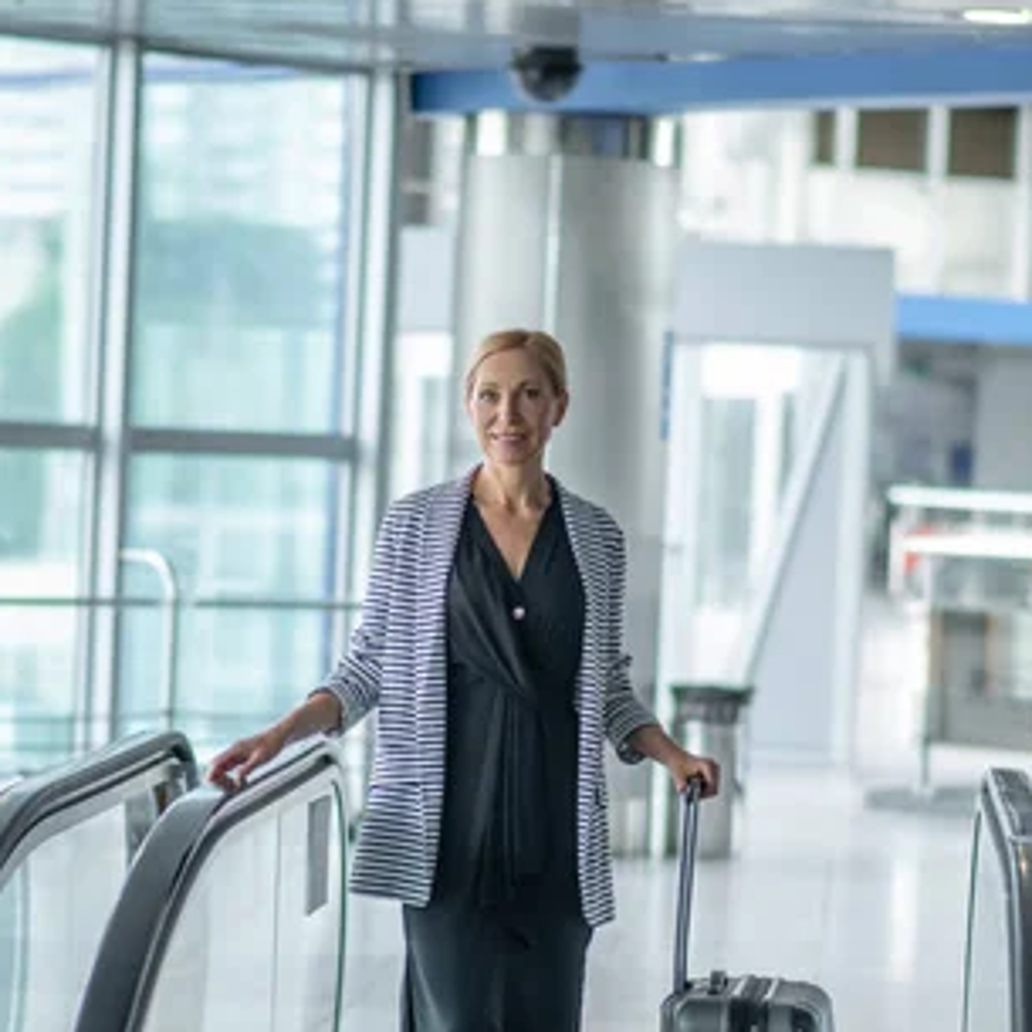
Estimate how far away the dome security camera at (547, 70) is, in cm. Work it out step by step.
Edge pixels: (511, 66), (583, 66)
Actual span: about 28.9 cm
Span in pixels = 583 - 511 = 72 px
Focal length: about 3190 px
Distance = focal length * actual span / span in pixels = 3190 * 28.9 / 72 = 1280.4 cm
